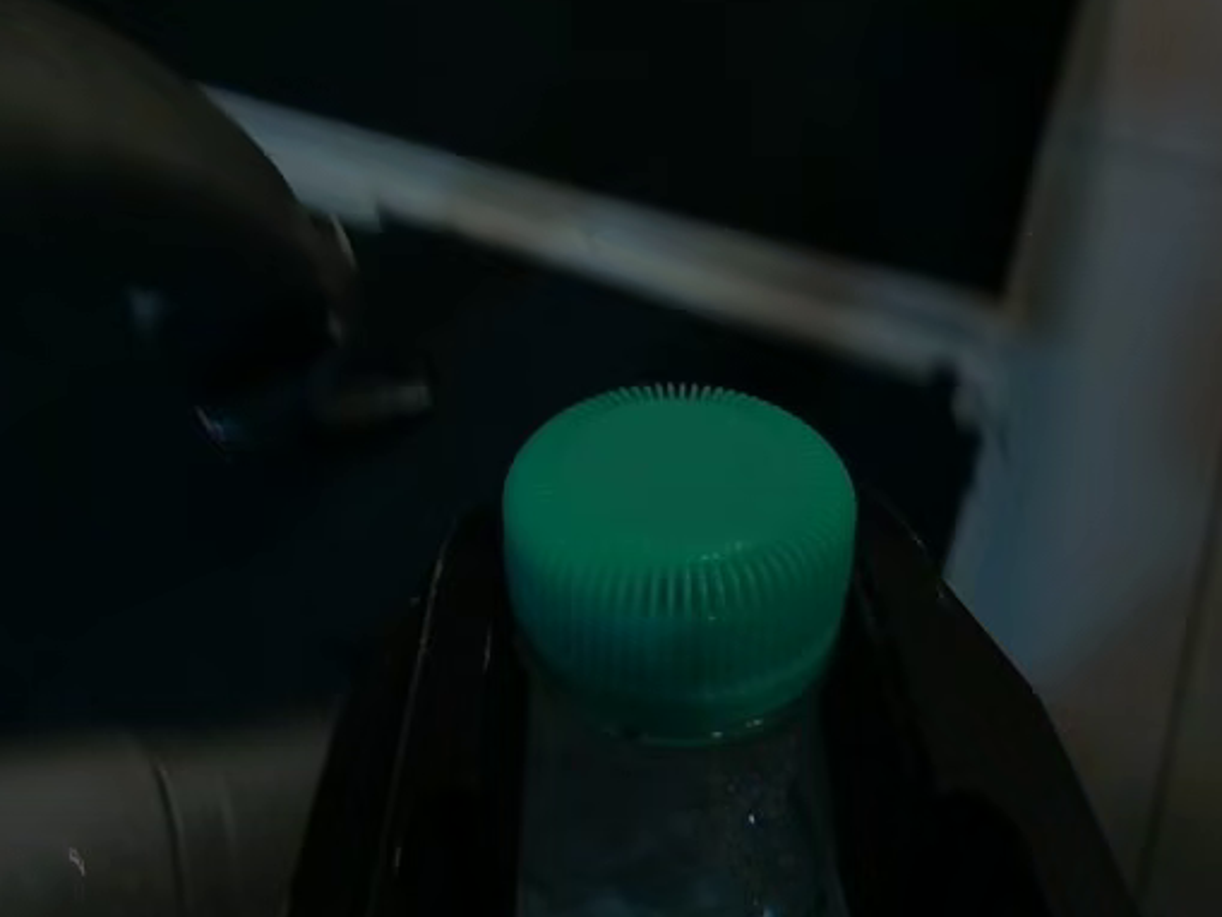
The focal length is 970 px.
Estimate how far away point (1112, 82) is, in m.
0.830
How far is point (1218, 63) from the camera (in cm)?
82.7
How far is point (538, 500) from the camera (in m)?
0.073
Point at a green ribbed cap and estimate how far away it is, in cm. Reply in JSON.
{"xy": [675, 517], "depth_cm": 7.1}
